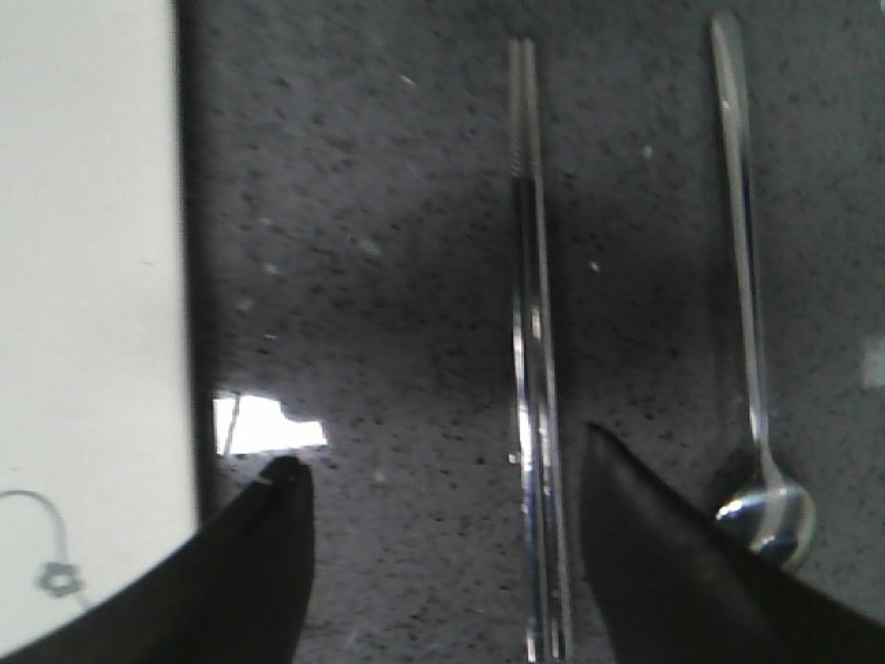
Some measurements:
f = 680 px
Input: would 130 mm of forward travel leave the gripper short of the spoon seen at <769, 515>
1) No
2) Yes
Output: 1) No
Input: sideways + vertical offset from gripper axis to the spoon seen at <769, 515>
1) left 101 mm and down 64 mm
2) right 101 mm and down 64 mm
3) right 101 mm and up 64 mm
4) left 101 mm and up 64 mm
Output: 2) right 101 mm and down 64 mm
